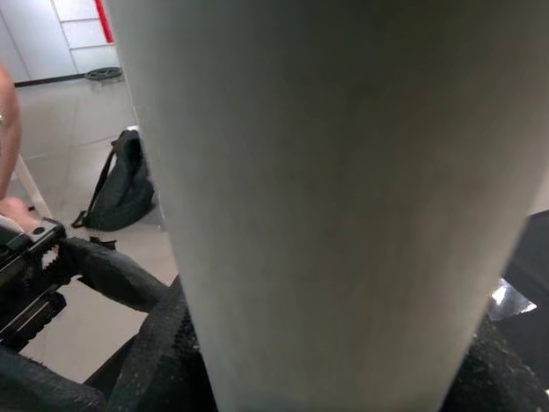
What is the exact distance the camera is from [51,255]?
183 mm

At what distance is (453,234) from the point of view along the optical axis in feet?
0.151

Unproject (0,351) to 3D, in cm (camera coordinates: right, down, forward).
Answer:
(-9.4, 5.0, 12.2)

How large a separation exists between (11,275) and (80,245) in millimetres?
31

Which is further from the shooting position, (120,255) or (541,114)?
(120,255)

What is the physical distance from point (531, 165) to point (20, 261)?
0.197 meters

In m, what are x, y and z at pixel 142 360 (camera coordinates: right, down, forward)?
(-0.023, 0.027, 0.061)

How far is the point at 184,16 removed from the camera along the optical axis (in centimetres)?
3.7

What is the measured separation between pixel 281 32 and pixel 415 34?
13 millimetres

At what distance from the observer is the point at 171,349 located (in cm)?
6.2

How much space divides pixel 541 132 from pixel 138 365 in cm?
6.9

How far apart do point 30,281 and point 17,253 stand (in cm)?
1.7

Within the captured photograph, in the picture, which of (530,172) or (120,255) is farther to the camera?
(120,255)

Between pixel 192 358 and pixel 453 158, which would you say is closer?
pixel 453 158

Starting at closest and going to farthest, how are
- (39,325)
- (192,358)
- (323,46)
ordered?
(323,46), (192,358), (39,325)

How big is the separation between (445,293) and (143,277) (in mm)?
159

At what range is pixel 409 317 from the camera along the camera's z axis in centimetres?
5.3

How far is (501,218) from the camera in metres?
0.048

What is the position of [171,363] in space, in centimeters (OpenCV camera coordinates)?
(-1.8, 2.7, 6.1)

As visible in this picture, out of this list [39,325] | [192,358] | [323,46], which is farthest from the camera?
[39,325]

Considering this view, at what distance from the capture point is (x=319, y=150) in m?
0.041

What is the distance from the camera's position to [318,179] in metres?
0.043

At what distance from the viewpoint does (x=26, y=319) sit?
170mm
